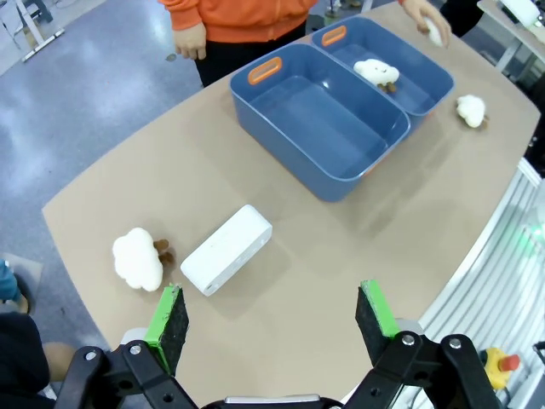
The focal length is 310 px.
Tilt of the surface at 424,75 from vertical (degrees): 3
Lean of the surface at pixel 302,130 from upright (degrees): 89
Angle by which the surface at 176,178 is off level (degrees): 0
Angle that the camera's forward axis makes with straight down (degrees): 24
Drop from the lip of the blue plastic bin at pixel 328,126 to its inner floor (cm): 8.3
